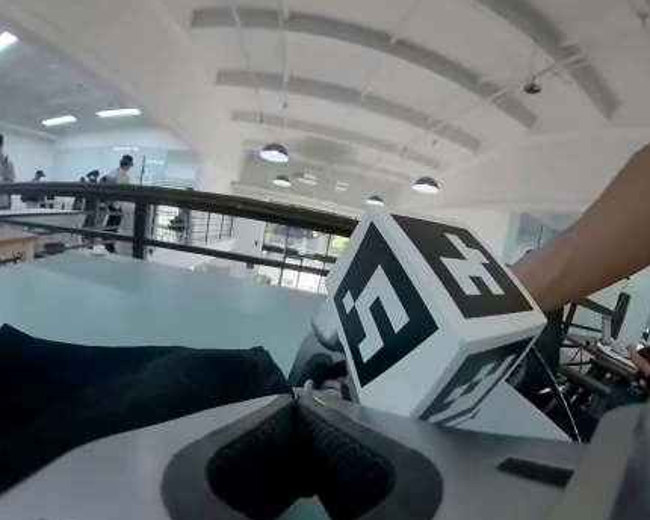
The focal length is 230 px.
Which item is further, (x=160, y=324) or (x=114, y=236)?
(x=114, y=236)

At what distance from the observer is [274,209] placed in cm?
88.2

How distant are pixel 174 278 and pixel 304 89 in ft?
15.654

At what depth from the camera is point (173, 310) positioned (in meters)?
0.374

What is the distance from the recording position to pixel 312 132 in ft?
17.100

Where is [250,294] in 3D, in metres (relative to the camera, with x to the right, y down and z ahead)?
(-0.200, 0.090, 0.584)

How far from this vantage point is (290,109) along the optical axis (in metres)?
4.540

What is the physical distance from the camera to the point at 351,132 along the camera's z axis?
508.9cm

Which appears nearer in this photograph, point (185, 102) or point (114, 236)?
point (114, 236)

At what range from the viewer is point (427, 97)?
363.7cm

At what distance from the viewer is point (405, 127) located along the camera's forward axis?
4.577m

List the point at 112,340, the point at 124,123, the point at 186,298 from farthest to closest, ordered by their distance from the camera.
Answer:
the point at 124,123 → the point at 186,298 → the point at 112,340

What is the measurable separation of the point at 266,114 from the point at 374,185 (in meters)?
3.534

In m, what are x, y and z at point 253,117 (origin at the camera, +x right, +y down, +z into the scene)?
(-1.616, -3.474, 4.911)

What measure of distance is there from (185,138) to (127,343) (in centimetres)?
454.5

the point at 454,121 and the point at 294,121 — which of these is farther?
the point at 294,121

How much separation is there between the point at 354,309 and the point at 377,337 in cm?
2.0

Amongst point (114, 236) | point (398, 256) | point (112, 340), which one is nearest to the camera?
point (398, 256)

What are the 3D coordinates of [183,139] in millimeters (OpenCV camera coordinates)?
(-2498, -2283, 3504)

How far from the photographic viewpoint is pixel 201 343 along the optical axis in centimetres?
29.9

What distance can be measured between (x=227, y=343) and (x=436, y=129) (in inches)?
220.95

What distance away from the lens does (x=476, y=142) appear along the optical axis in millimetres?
4417

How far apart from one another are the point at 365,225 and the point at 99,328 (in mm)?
400
